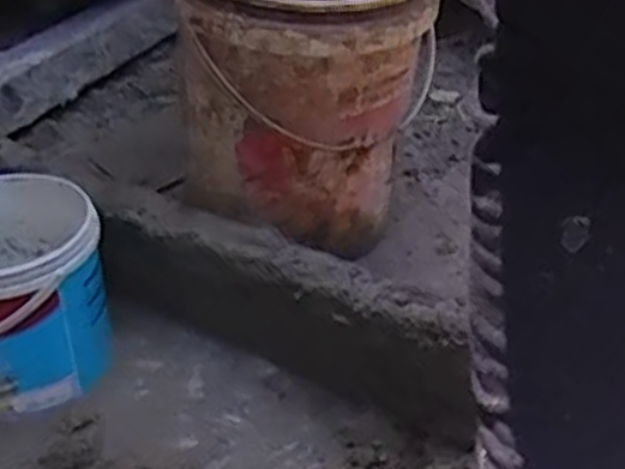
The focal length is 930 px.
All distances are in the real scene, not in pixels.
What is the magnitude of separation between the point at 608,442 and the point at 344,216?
773mm

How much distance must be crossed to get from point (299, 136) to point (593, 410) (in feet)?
2.30

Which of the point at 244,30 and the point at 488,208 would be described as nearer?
the point at 488,208

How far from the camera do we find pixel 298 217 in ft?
3.62

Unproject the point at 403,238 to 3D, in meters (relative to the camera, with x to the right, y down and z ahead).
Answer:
(0.124, 0.005, 1.269)

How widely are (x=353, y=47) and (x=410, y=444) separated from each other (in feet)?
1.35

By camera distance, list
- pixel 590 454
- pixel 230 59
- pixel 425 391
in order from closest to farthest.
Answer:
pixel 590 454, pixel 425 391, pixel 230 59

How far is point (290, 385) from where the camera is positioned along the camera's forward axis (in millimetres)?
1023

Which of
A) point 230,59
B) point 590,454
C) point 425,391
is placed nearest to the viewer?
point 590,454

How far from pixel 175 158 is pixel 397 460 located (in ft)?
1.87

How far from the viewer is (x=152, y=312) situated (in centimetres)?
106.9

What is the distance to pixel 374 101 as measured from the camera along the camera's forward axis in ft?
3.44

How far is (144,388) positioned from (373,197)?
13.83 inches

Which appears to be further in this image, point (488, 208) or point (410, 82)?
point (410, 82)

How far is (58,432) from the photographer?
37.90 inches

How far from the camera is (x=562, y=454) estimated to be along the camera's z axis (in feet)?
1.20

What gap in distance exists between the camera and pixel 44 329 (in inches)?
36.47

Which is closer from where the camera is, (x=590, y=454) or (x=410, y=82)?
(x=590, y=454)

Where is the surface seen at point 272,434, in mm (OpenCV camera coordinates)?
(-40, 203, 968)

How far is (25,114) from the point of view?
4.600 feet

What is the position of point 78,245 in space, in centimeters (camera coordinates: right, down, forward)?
(-22.6, 1.0, 91.8)

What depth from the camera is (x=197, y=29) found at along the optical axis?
3.268 feet

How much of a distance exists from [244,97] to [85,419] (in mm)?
380
